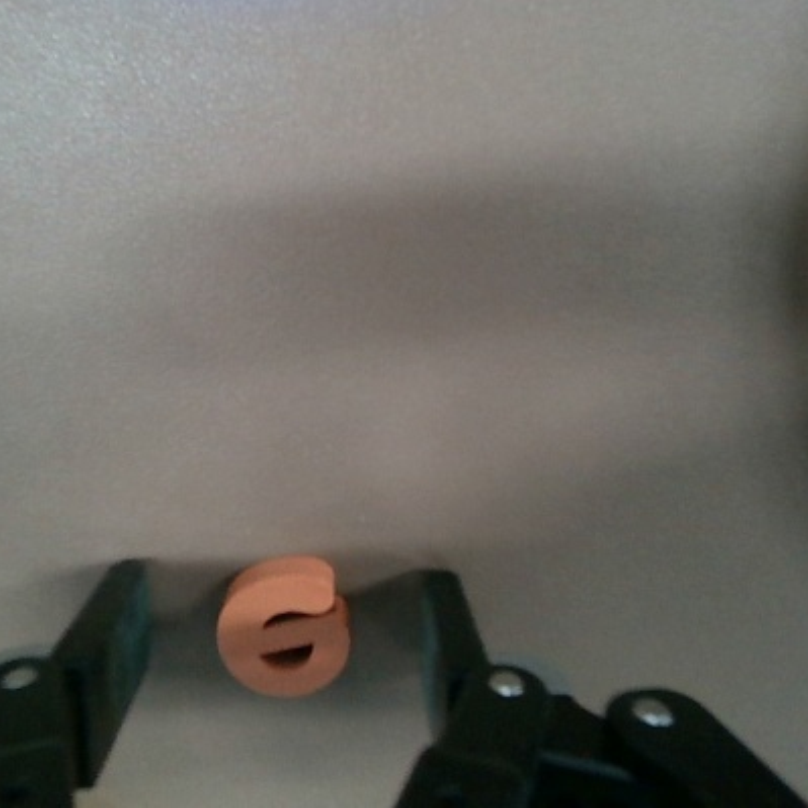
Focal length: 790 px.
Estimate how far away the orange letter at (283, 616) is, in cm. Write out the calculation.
True size ≈ 2.6 cm
Edge pixels: (283, 557), (283, 695)
Size in the image = 695 - 557 = 138 px
Depth = focal length × true size / size in the image = 790 × 2.6 / 138 = 14.9 cm
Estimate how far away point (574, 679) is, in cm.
15.5
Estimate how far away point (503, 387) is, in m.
0.143
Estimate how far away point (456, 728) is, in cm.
10.3
